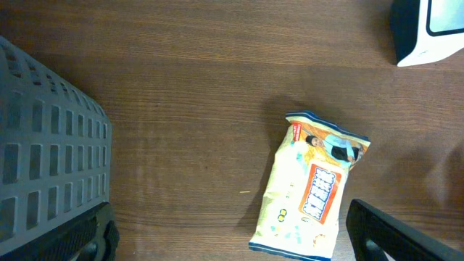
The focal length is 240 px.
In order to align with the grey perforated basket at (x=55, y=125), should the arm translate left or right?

left

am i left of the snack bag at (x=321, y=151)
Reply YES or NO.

YES

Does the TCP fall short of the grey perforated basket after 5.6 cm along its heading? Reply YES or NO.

YES

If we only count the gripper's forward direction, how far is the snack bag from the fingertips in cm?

roughly 22 cm

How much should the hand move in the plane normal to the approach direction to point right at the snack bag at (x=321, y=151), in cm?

right: 13 cm, then down: 10 cm

